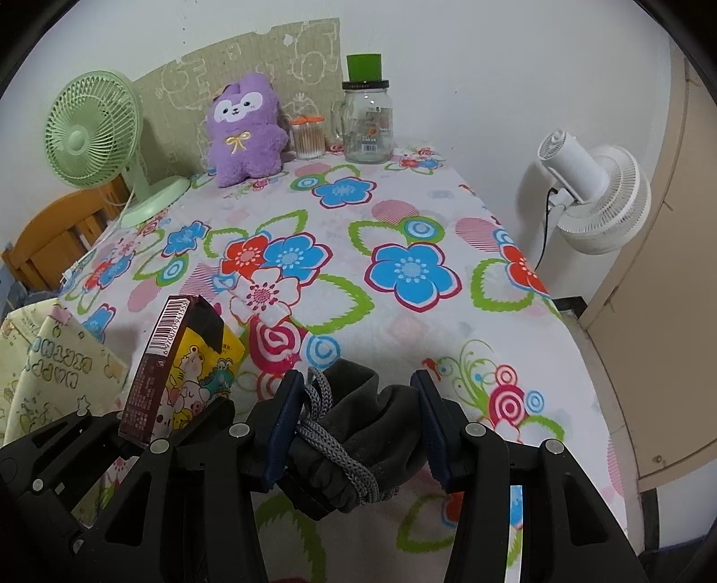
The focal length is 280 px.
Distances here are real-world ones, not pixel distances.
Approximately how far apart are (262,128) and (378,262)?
1.072 feet

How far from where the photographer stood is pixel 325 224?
0.290m

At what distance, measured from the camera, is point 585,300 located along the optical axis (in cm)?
98.0

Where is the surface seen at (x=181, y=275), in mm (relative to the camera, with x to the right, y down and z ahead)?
(-191, -35, 256)

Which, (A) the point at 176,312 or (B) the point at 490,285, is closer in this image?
(A) the point at 176,312

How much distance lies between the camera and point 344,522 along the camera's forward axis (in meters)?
0.116

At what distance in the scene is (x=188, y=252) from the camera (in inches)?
11.12

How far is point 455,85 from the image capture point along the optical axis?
400 mm

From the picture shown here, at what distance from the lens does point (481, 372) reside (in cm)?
16.8

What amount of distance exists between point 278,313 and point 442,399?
152 mm

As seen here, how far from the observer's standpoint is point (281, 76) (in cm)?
37.3

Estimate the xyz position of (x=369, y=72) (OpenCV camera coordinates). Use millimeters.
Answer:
(18, -341, 294)

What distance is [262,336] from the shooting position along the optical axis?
0.199m

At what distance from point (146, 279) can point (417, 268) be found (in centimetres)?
30.7

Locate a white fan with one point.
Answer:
(592, 193)

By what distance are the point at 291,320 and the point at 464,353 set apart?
12.8 cm

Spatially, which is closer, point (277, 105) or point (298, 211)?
point (298, 211)

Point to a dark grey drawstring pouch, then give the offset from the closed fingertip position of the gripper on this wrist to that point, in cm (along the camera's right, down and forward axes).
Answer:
[359,431], offset (0.0, 0.9, -3.6)
